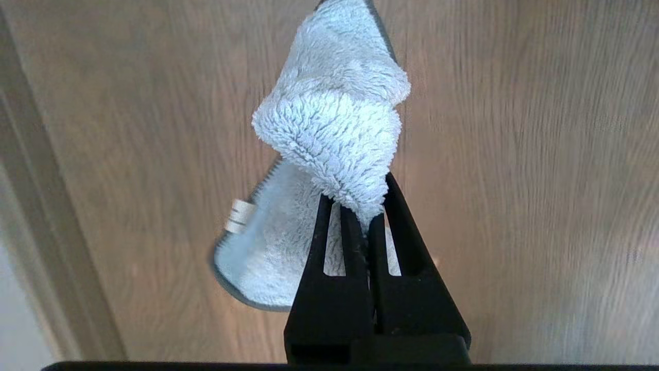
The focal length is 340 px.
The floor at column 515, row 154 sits 36.8 cm from the camera.
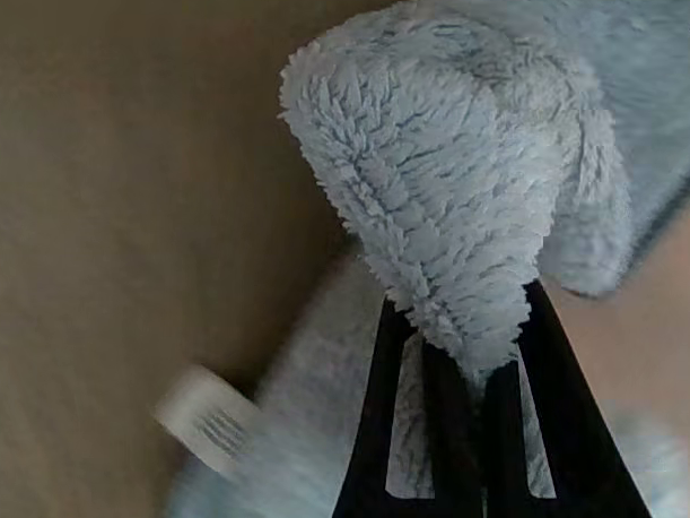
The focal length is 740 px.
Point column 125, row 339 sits 17.7 cm from the camera.
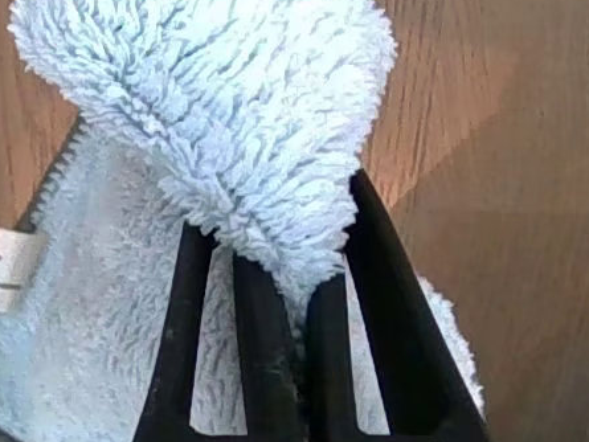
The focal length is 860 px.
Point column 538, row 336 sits 54.2 cm from the camera.
